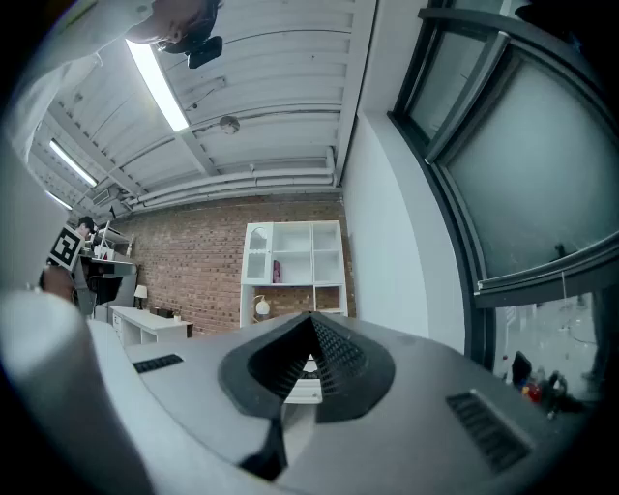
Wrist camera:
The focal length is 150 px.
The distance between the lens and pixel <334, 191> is 6.8 feet.
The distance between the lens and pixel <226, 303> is 5.1 feet.
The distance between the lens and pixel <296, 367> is 0.3 feet.
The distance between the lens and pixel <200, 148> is 4.8 feet.
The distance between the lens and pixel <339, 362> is 0.2 feet.
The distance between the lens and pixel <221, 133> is 4.5 feet.
